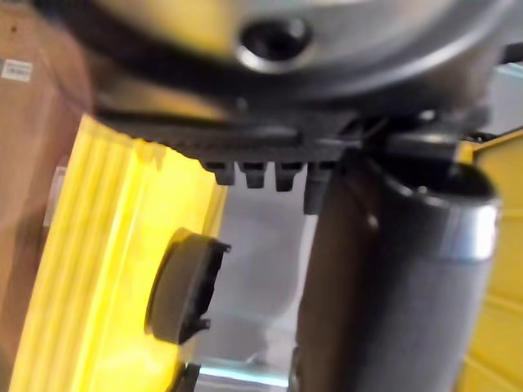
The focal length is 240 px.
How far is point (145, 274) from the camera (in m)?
0.23
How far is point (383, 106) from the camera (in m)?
0.04
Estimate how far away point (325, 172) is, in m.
0.10
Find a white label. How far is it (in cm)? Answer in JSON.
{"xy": [16, 69], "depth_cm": 31.5}
